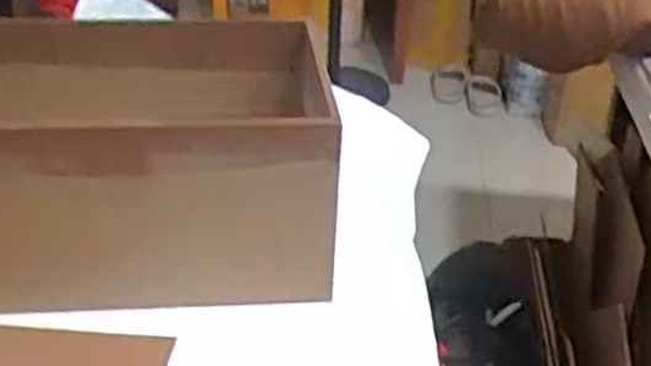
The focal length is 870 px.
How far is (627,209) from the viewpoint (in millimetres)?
1282

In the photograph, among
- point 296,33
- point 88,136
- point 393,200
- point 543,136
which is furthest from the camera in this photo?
point 543,136

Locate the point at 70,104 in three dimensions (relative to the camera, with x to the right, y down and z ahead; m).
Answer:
(-0.194, -0.059, 0.657)

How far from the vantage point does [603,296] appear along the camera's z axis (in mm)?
1359

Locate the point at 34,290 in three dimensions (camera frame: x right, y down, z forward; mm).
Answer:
(-175, 65, 515)

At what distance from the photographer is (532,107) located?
7.740 ft

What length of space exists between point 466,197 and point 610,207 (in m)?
0.78

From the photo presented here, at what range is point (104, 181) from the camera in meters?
0.48

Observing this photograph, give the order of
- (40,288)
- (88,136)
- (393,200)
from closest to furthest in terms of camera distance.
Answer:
(88,136) → (40,288) → (393,200)

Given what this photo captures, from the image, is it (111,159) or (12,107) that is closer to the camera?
(111,159)

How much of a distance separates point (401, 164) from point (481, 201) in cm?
130.6

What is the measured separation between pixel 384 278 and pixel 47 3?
0.97 m

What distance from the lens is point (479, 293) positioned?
133.6 cm

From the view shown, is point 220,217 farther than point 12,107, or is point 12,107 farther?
point 12,107

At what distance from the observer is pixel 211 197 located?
0.50m

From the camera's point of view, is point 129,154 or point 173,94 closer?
point 129,154

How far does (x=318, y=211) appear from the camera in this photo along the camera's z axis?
50.6 centimetres

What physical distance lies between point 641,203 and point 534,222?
106.9 cm

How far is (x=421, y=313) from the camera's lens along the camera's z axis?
0.63 meters

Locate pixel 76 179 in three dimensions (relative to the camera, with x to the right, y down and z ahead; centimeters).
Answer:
(-13.8, -0.2, 47.7)

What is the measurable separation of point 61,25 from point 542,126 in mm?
1781

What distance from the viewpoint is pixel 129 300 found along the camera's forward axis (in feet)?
1.73

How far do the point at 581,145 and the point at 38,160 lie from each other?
998 millimetres
